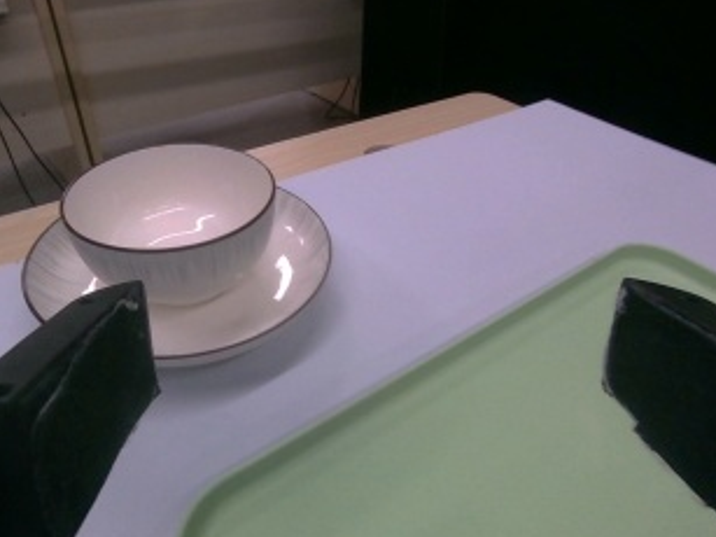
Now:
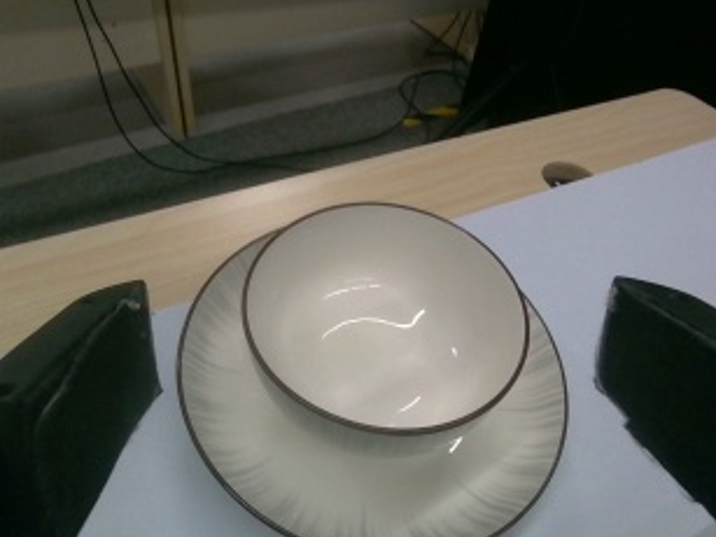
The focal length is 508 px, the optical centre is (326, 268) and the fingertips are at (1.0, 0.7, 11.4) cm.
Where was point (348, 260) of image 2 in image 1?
[152, 189]
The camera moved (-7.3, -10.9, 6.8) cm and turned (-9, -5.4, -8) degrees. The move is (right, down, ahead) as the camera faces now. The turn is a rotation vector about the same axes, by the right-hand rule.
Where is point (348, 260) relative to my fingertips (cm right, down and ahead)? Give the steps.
Match in image 1: (152, 189)
Lens distortion: small
Without the rotation = (152, 189) rotated by (9, 5.4, 8) degrees = (216, 87)
Shift in y = 87 - 260 = -173 px
Pixels from centre = 87 - 268 = -181 px
Depth = (focal length * move down - pixels from centre * move ahead) / shift = (508 * (-10.9) - (-181) * 6.8) / (-173) = (-5537.2 - (-1230.8)) / (-173) = -4306.4 / (-173) = 24.9 cm
Right of the camera = (x - centre x) * depth / focal length = (348 - 326) * 24.9 / 508 = 1.1 cm
Down from the camera = (y - centre y) * depth / focal length = (260 - 268) * 24.9 / 508 = -0.4 cm
From the fingertips = (right, down, depth) - fingertips = (1.1, -0.4, 24.9) - (1.0, 0.7, 11.4) = (0.1, -1.1, 13.5) cm
Is that point where the fingertips would close? no
